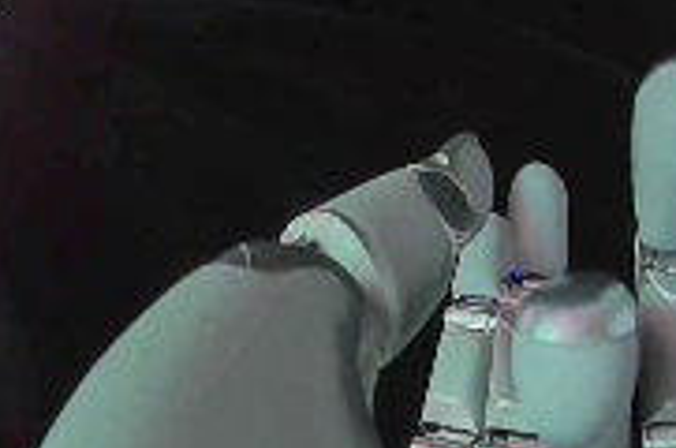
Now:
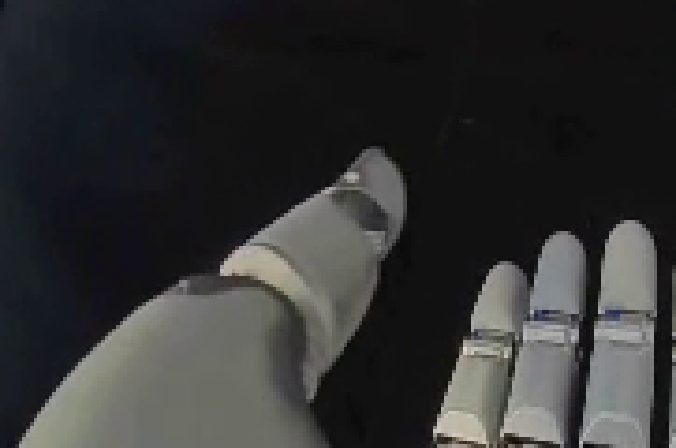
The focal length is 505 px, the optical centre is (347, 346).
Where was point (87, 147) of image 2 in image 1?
[48, 178]
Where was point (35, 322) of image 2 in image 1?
out of view
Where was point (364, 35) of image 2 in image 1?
[328, 120]
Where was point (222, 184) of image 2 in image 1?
[176, 241]
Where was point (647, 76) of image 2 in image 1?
[590, 197]
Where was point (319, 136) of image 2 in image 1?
[275, 210]
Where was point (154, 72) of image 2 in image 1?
[123, 118]
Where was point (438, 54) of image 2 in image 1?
[396, 150]
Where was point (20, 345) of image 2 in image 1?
out of view
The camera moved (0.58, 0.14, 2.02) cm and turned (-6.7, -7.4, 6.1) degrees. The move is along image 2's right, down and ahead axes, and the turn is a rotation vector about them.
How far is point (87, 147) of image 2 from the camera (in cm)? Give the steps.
Same point in image 1: (48, 178)
Lens distortion: too large to triangulate
Depth ≈ 79.6 cm
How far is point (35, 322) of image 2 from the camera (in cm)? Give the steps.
Same point in image 1: out of view, so can't triangulate
Depth ≈ 76.8 cm
